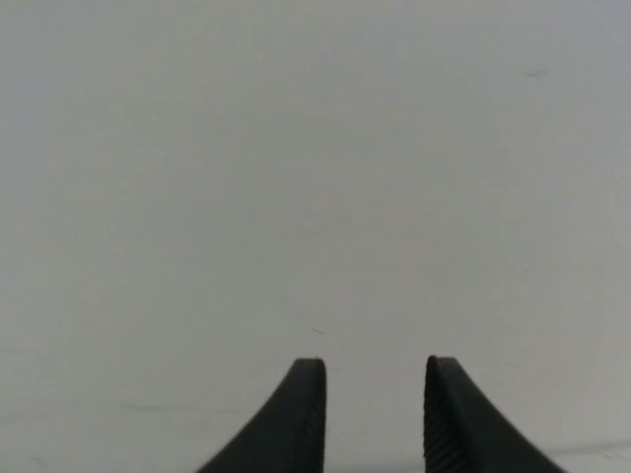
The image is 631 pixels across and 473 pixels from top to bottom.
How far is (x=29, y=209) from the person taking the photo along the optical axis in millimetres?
473

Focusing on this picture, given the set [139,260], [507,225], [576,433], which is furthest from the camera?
[576,433]

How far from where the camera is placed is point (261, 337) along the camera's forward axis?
1.935 feet

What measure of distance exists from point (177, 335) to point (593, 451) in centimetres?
55.8

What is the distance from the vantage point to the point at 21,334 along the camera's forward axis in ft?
1.702

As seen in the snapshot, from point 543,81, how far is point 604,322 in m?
0.305

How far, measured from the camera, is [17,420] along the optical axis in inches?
21.95

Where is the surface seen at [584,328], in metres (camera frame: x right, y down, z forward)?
(0.312, 0.107, 0.673)

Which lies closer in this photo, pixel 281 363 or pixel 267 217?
pixel 267 217

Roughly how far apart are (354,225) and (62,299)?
10.33 inches

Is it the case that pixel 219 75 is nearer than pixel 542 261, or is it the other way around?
pixel 219 75

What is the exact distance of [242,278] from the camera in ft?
1.830

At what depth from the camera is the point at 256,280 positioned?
0.563m

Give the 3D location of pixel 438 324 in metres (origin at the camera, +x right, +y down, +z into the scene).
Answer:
(0.133, 0.095, 0.631)

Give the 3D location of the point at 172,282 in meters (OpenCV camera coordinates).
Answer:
(-0.127, 0.041, 0.539)

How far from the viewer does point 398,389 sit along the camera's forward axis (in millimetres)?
662

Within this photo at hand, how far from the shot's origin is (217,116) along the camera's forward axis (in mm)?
487

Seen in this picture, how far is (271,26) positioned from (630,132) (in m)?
0.371

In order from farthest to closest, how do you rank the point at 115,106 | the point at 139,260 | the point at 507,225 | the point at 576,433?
the point at 576,433
the point at 507,225
the point at 139,260
the point at 115,106

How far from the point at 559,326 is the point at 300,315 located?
30.5cm

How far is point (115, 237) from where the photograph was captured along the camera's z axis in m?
0.505

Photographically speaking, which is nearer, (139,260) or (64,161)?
(64,161)

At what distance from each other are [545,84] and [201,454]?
502 millimetres
